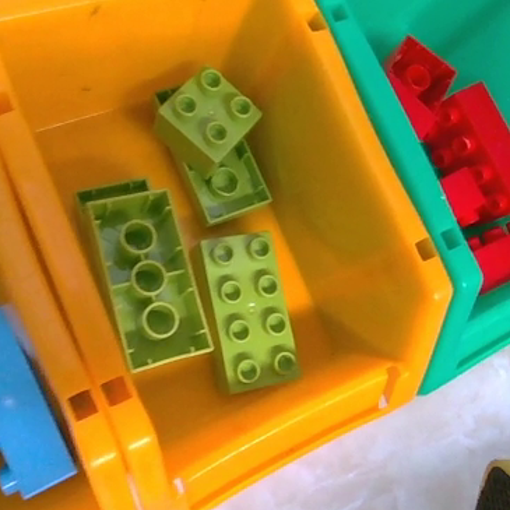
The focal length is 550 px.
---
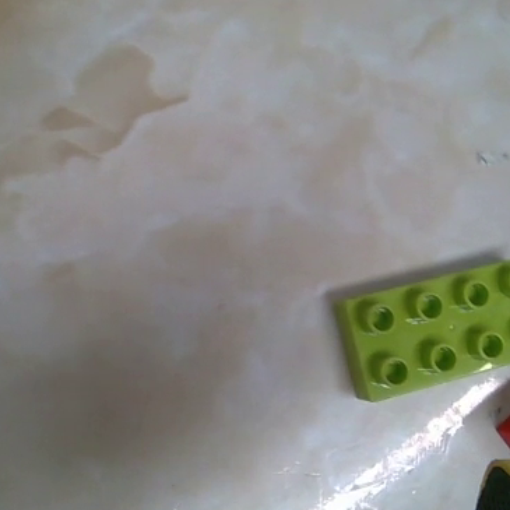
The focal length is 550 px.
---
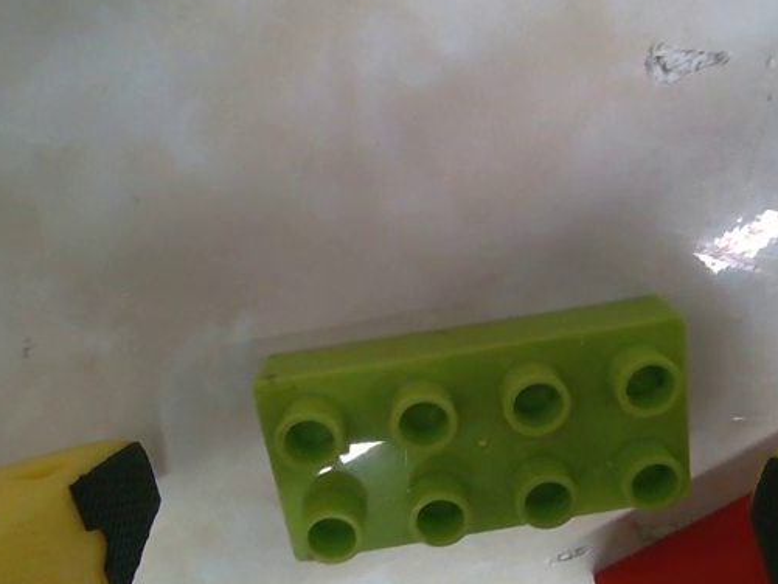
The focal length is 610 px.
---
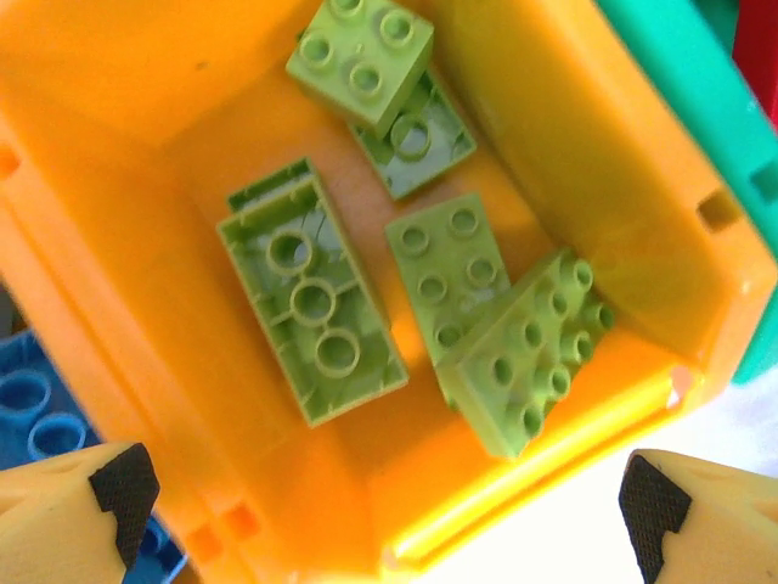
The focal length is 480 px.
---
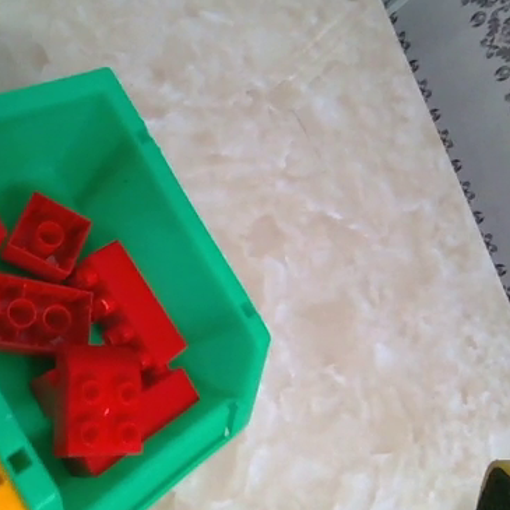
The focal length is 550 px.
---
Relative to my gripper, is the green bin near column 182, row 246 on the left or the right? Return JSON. {"value": "left"}
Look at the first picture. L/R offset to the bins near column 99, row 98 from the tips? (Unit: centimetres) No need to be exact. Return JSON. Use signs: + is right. {"right_cm": -5}
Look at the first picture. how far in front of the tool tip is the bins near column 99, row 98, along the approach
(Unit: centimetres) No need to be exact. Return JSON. {"value_cm": 18}
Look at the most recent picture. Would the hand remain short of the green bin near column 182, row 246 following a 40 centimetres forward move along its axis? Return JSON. {"value": false}
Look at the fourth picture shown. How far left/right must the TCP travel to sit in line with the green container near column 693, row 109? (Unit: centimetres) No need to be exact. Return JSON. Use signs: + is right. {"right_cm": 6}
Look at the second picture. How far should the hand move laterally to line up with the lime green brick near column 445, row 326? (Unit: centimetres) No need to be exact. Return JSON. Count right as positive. {"right_cm": 7}
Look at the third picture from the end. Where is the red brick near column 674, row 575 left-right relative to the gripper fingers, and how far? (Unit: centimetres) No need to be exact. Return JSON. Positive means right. {"right_cm": 4}
